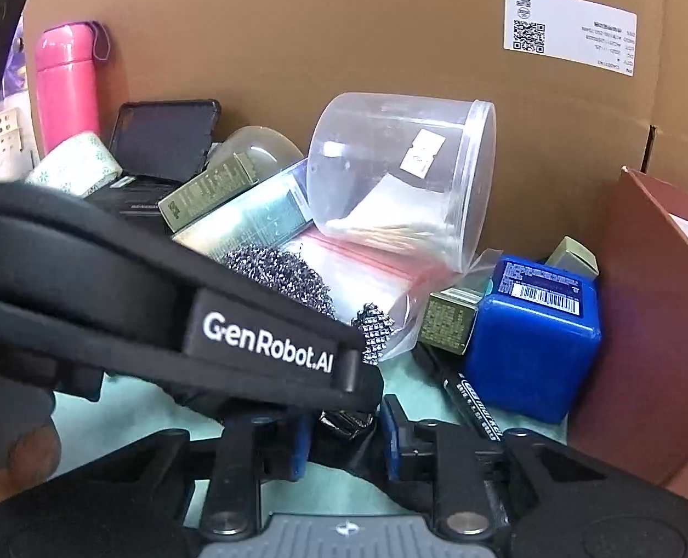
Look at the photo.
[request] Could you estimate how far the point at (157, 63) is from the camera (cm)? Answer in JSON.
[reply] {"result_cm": 29.2}
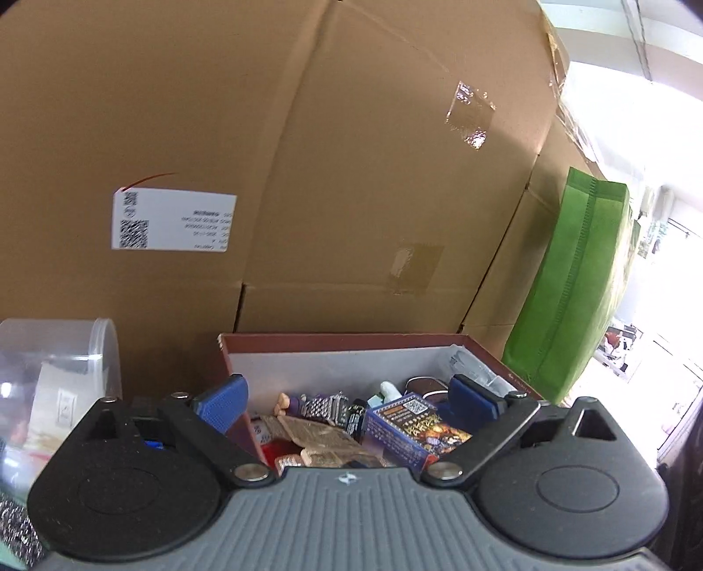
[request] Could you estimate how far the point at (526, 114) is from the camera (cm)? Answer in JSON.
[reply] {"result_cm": 29.0}
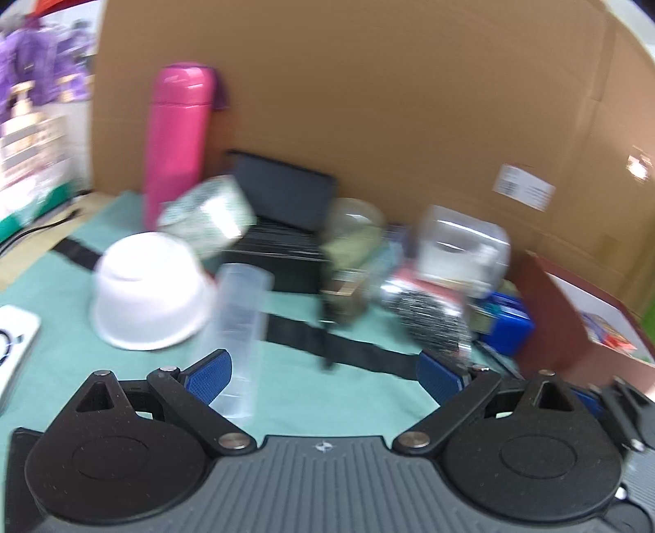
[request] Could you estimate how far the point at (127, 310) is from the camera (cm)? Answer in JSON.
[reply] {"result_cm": 18.5}
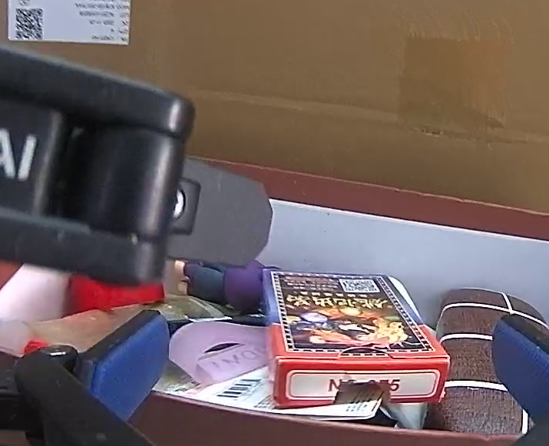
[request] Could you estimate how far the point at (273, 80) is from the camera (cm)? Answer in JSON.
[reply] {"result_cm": 31.4}
